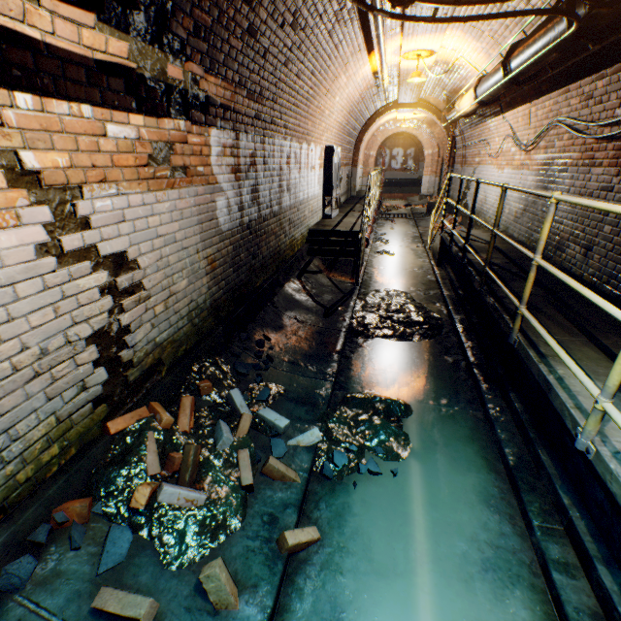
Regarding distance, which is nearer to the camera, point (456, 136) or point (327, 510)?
point (327, 510)

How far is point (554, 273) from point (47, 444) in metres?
3.63

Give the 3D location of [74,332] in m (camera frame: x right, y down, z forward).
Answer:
(-1.52, 0.14, 2.00)

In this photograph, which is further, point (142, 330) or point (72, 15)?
point (142, 330)

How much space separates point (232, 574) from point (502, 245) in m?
6.48

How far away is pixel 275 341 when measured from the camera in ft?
14.0

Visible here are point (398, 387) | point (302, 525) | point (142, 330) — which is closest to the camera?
point (302, 525)

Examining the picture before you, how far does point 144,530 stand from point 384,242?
997 centimetres

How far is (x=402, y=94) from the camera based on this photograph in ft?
37.6

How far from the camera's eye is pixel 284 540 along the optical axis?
208 centimetres

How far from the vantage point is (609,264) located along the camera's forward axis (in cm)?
376

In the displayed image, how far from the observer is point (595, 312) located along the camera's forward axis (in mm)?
3305

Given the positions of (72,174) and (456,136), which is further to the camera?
(456,136)

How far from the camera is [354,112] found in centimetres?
1040

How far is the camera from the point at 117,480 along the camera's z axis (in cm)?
214

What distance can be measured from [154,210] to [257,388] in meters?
1.95

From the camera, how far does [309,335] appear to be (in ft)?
15.1

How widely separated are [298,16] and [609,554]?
587 cm

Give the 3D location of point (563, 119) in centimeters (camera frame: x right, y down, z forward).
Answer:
(393, -296, 482)

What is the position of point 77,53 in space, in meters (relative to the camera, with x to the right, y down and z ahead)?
(-1.35, -1.49, 1.80)

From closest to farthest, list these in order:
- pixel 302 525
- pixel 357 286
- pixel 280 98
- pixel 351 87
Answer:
1. pixel 302 525
2. pixel 280 98
3. pixel 357 286
4. pixel 351 87

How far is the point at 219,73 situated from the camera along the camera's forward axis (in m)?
3.14

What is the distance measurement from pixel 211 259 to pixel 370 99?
10.3 meters
